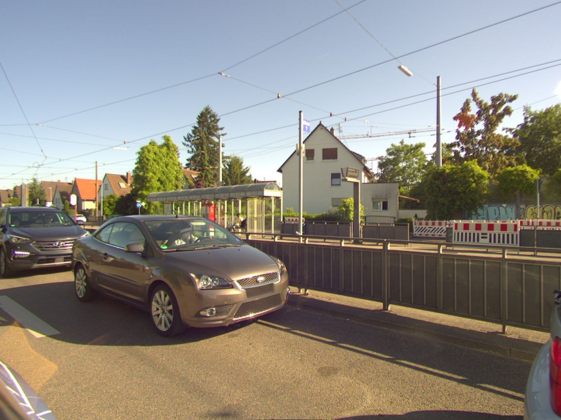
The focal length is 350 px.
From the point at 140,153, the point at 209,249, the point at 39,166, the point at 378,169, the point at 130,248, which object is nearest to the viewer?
the point at 130,248

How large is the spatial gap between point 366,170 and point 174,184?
29.1 m

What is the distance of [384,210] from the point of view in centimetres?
3915

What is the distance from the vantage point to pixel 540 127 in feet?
134

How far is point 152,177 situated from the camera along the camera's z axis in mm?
48345

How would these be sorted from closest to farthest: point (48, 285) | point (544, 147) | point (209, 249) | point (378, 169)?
1. point (209, 249)
2. point (48, 285)
3. point (544, 147)
4. point (378, 169)

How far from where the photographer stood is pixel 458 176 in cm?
2269

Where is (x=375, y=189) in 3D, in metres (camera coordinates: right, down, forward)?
(10.27, -2.19, 37.49)

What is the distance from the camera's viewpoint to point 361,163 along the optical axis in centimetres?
3799

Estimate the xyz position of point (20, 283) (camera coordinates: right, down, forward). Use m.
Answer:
(-5.51, 1.52, 7.63)

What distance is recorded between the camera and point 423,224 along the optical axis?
21.2 metres

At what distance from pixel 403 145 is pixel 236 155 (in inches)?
1237

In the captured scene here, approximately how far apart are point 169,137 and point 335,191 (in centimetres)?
2907

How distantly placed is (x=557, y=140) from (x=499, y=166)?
20.4m

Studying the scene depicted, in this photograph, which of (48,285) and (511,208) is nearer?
(48,285)

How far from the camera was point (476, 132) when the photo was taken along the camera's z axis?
84.2ft

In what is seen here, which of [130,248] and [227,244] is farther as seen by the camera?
[227,244]

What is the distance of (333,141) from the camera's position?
39.1 metres

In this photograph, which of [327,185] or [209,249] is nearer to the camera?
[209,249]

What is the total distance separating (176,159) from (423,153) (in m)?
39.8

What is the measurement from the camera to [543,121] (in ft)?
127

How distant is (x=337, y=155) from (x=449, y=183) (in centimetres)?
1841

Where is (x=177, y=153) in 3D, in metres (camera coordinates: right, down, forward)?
(-15.88, -8.44, 54.56)
